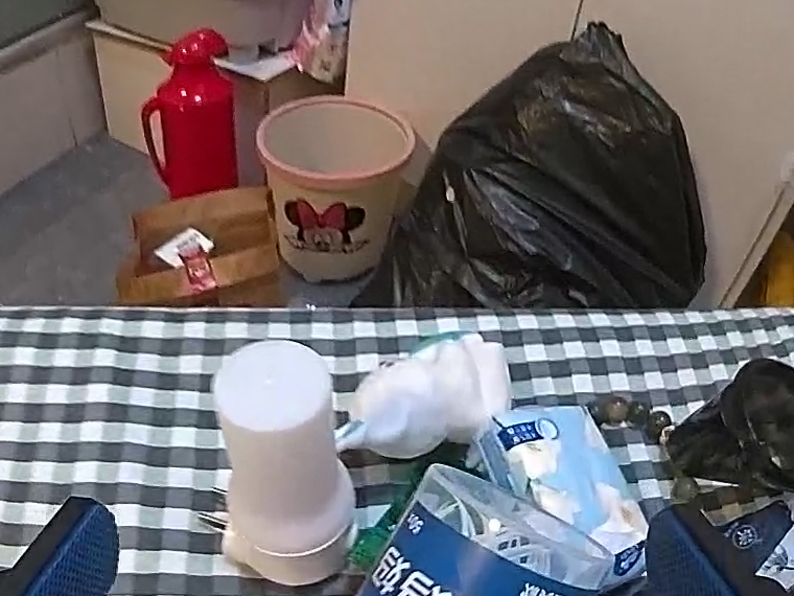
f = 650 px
To move the view from the crumpled white wad over to the pale blue tissue pack, should the frame pan right or left? Right.
Suppose I flip the picture like a mirror. Where does the pale blue tissue pack land relative to the crumpled white wad: left or right? Left.
